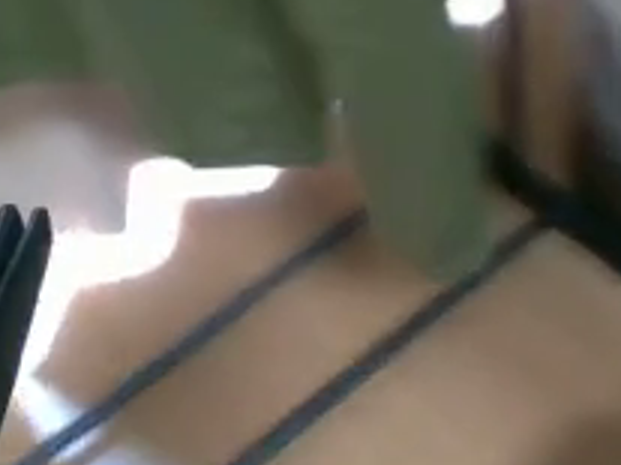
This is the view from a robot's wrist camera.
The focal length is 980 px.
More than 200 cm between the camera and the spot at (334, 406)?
No

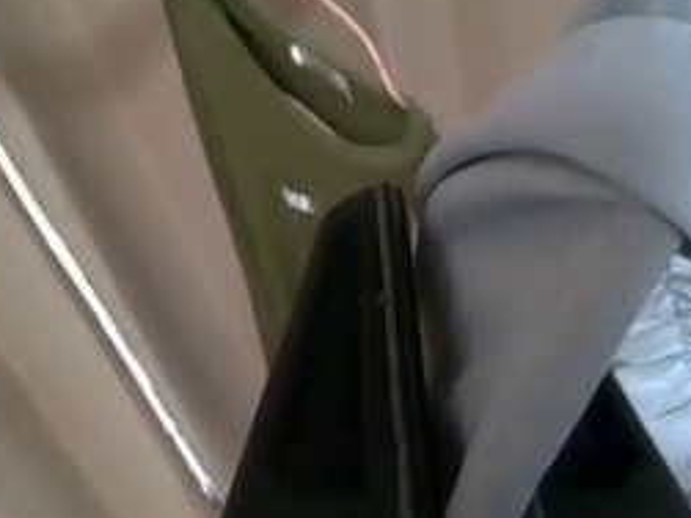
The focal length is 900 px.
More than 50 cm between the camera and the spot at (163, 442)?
Yes

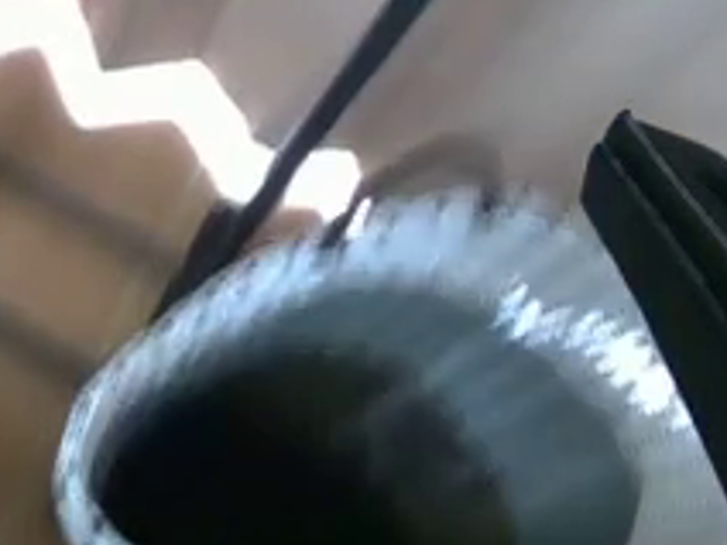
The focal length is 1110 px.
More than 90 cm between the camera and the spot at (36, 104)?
Yes

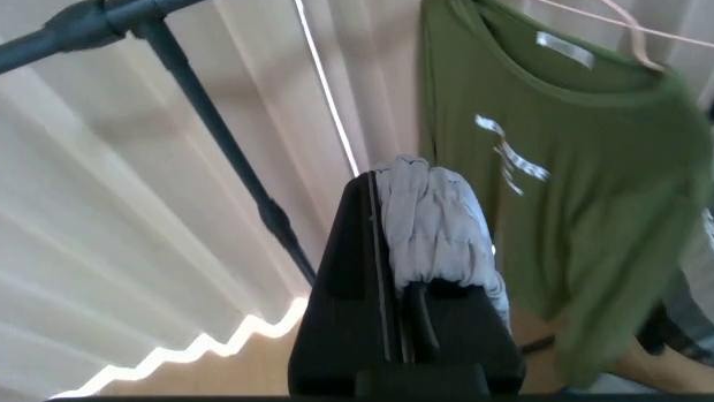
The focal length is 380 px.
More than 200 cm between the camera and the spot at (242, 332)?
No

